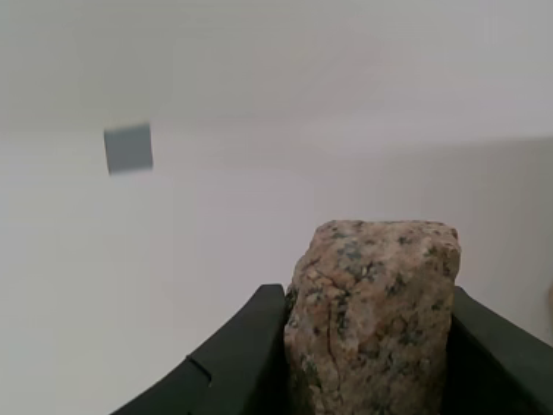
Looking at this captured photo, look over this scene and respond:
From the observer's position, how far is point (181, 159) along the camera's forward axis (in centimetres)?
25.8

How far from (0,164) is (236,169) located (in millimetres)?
99

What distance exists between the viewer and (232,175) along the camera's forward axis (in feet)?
0.852

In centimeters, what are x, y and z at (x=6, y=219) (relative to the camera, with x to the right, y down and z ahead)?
(-11.3, 0.5, 24.8)

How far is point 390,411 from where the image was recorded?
84mm

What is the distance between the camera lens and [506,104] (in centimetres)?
27.6

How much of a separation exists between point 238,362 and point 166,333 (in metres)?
0.184

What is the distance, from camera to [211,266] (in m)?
0.254

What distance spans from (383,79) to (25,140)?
0.161 meters

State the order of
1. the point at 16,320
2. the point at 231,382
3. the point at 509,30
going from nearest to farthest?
the point at 231,382 → the point at 16,320 → the point at 509,30

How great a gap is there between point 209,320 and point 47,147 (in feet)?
0.332

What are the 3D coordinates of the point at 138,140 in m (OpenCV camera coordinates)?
(-0.060, -0.029, 0.257)

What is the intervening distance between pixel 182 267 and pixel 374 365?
0.183m

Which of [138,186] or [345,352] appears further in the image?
[138,186]

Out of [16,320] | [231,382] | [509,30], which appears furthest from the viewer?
[509,30]

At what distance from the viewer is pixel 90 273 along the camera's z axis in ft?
0.817

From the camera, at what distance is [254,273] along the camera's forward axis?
256 mm

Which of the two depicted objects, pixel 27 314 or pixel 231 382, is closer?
pixel 231 382

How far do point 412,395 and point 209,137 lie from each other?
19.0 cm

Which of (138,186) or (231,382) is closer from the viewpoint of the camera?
(231,382)

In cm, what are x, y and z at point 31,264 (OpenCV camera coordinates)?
(-10.2, 2.4, 24.7)

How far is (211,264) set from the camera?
0.834 ft

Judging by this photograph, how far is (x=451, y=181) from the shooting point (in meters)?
0.269
